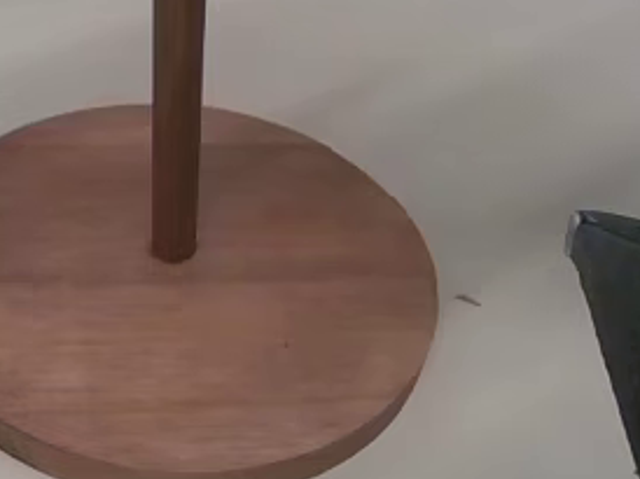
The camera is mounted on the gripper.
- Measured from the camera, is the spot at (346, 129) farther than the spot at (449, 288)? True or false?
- True.
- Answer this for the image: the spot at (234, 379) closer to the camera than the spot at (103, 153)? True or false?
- True.
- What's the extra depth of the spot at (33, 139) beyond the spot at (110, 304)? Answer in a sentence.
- The gap is 46 mm.
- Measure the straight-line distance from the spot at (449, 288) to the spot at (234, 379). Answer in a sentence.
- It comes to 79 mm.
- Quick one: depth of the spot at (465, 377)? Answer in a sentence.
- Its depth is about 242 mm.
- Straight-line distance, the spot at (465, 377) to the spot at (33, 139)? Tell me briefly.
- Estimated: 140 mm.
